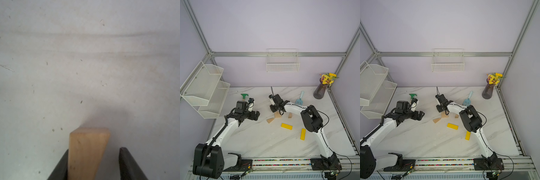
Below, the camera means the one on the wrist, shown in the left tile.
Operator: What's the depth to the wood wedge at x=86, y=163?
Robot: Looking through the camera, the wood wedge at x=86, y=163 is about 7.0 cm away.
